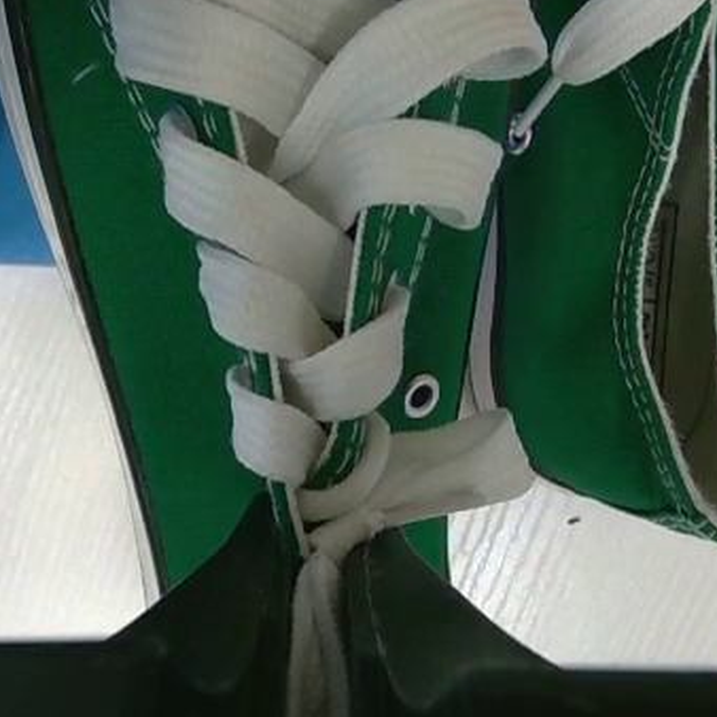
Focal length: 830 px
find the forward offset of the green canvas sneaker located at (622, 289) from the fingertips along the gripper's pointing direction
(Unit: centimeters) Still 4.4 cm.
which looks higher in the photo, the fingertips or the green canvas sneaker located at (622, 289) In the photo, the green canvas sneaker located at (622, 289) appears higher than the fingertips.
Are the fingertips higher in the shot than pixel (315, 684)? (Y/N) Y.
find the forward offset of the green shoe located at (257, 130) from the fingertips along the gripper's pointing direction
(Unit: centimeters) Still 0.9 cm.
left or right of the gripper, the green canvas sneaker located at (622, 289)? Pretty sure it's right.
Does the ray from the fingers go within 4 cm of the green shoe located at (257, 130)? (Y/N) N
